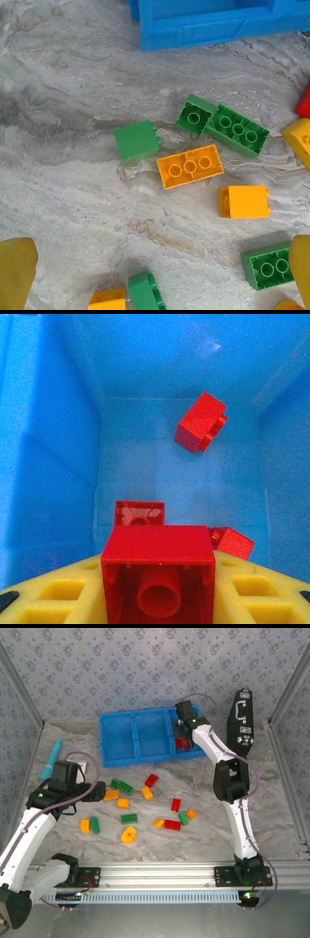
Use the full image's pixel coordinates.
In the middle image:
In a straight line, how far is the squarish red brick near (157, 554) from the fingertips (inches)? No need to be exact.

1 in.

